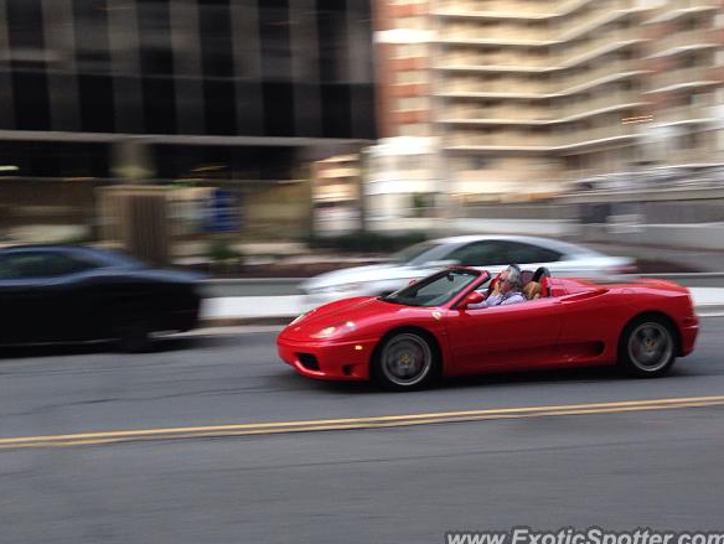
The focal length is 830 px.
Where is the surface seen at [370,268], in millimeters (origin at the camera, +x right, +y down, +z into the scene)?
(122, -56, 12652)

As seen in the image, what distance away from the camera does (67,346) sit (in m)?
10.9

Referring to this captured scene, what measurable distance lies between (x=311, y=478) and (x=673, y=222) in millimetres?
26734

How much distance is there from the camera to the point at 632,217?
30592mm

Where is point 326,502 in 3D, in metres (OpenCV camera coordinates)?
(-0.20, 1.30, 4.69)

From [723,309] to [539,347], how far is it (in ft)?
26.7

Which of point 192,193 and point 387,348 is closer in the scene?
point 387,348

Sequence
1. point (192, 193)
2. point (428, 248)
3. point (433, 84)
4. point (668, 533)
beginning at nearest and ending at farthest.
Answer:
point (668, 533), point (428, 248), point (192, 193), point (433, 84)

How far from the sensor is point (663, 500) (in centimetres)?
472

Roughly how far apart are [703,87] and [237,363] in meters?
49.2

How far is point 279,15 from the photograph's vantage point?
23520mm

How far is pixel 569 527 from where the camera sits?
14.1ft

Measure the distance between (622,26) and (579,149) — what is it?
9942 millimetres

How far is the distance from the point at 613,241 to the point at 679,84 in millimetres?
27715

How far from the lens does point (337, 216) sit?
26.2m

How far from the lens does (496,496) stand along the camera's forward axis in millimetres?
4791

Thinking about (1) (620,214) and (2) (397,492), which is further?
(1) (620,214)

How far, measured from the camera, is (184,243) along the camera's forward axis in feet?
61.3

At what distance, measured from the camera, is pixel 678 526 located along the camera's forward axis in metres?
4.32

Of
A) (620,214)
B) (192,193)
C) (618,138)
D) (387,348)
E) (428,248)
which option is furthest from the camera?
(618,138)

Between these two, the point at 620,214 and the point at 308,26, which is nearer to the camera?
the point at 308,26

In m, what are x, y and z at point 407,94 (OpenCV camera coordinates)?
(3.38, -13.26, 62.29)

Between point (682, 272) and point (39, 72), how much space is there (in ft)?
53.9
